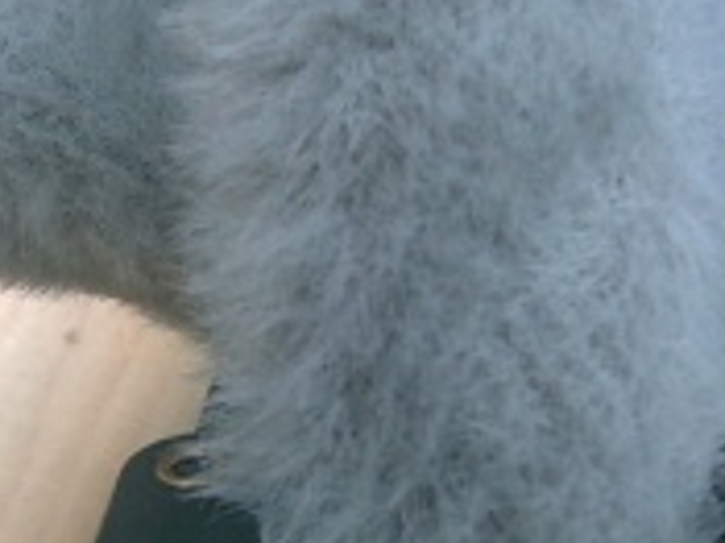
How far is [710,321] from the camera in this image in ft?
0.244

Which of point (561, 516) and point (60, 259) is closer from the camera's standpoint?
point (561, 516)

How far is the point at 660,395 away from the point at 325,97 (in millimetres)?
34

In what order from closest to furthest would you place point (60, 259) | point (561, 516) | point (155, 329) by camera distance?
point (561, 516) → point (60, 259) → point (155, 329)

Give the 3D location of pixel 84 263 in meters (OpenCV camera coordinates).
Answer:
(-0.027, -0.001, 0.089)

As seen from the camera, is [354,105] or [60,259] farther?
[60,259]

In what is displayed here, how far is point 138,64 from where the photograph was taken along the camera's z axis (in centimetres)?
8.2

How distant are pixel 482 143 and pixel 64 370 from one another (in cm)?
17.5

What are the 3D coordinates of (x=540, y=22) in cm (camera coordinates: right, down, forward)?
(1.3, -1.8, 6.8)

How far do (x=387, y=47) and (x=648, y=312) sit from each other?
2.8 centimetres

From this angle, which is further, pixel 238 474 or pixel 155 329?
pixel 155 329

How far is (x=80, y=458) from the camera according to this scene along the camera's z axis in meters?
0.209

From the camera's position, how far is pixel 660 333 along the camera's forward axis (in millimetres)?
70

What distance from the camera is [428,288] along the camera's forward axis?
0.221ft

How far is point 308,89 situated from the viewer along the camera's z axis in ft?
0.221

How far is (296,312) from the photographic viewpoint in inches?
2.71

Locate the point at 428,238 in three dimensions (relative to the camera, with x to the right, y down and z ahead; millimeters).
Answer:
(5, -2, 67)

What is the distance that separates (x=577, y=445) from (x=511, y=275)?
0.014m

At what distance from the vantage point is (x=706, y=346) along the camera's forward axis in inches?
2.89

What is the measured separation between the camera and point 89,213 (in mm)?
85

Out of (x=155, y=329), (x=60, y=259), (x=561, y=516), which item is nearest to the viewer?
(x=561, y=516)

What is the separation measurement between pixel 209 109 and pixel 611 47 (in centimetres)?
3.1

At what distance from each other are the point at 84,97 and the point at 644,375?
5.4cm
